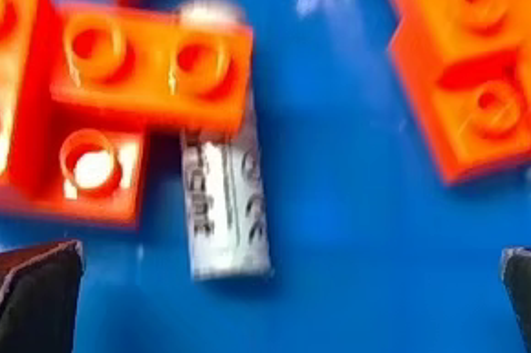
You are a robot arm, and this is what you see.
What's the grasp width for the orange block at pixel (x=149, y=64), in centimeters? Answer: 1.7 centimeters.
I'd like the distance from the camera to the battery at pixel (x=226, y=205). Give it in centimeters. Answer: 11.4 centimeters.
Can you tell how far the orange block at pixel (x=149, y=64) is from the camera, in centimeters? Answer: 10.9 centimeters.
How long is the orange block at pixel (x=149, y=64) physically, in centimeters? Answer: 2.7 centimeters.
